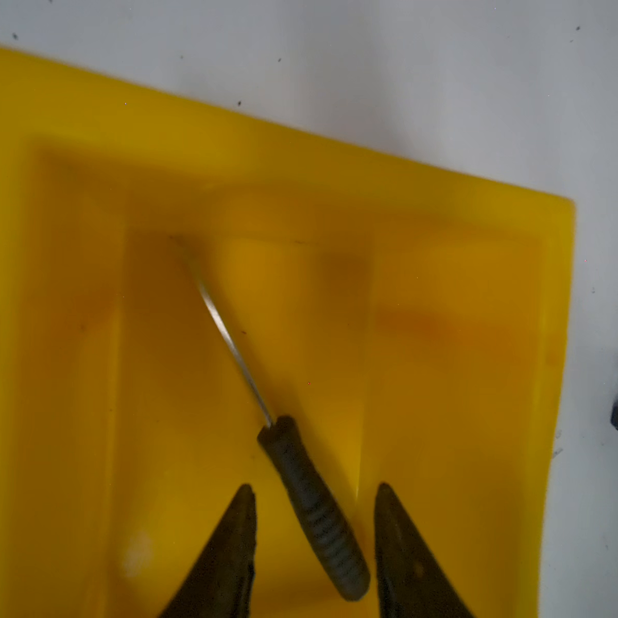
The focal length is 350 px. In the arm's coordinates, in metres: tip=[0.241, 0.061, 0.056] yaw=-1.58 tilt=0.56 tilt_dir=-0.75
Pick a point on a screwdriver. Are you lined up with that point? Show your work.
Screwdriver: pixel (323, 522)
Spot straight below the gripper: (266, 437)
Gap right in the image ≈ 0.018 m
Gap up in the image ≈ -0.029 m
Image right, in the arm's axes = (cos(yaw), sin(yaw)) = (cos(-1.58), sin(-1.58)) = (-0.009, -1.000)
Image up, in the arm's axes = (-sin(yaw), cos(yaw)) = (1.000, -0.009)
Move = gap right * image right + gap up * image up = 0.018 * (-0.009, -1.000) + (-0.029) * (1.000, -0.009) = (-0.029, -0.018) m
Goal = tip + move = (0.241, 0.061) + (-0.029, -0.018) = (0.212, 0.043) m
Distance to move = sqrt((-0.029)^2 + (-0.018)^2) = 0.034 m
Lined up (within 0.02 m)? 0.034 >= 0.02, so no
